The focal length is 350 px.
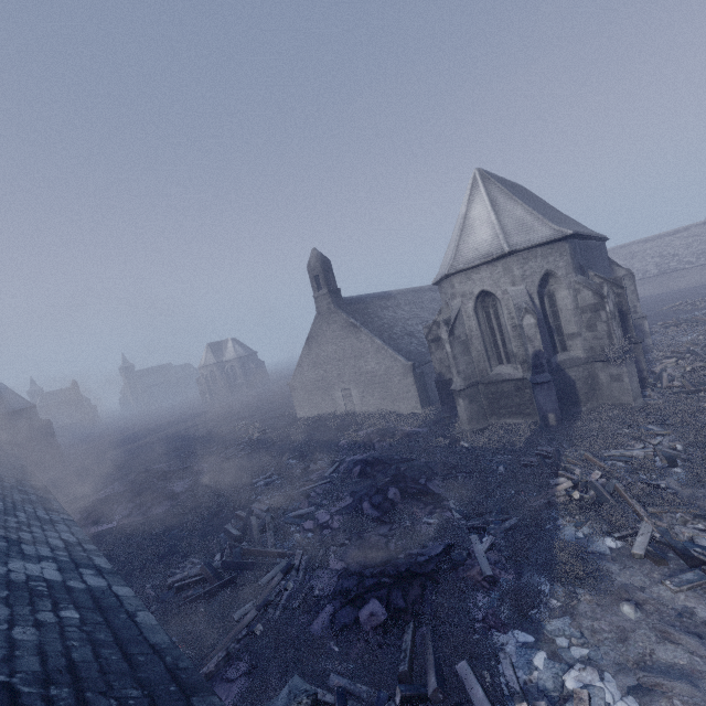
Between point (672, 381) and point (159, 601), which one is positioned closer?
point (159, 601)

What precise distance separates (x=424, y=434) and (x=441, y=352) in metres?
4.71

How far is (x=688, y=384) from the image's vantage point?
14.4 meters

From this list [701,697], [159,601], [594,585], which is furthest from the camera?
[159,601]

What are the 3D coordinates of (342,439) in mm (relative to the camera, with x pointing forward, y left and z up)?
(21453, 637, -5263)

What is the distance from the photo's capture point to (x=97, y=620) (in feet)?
14.4

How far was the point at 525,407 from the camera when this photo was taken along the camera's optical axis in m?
15.5

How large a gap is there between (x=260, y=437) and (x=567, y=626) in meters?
24.6

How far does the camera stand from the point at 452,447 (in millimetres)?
14805

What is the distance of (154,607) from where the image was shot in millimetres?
9617

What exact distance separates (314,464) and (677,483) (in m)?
13.5

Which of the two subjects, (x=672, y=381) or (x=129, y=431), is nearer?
(x=672, y=381)

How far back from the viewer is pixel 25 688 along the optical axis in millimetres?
2781

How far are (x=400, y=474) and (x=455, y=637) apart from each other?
6.66 metres

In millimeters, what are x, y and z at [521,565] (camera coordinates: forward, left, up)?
(7934, -3781, -4773)

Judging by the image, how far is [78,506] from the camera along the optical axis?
2209cm

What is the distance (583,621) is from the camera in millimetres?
6195

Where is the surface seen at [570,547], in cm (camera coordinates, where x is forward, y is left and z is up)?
(764, -471, -421)

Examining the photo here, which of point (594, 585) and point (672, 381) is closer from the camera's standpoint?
point (594, 585)

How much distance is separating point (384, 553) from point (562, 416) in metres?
10.2

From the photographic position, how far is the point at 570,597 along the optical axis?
673cm

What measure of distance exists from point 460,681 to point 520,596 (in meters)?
2.12

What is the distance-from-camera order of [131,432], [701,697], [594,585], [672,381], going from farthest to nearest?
1. [131,432]
2. [672,381]
3. [594,585]
4. [701,697]
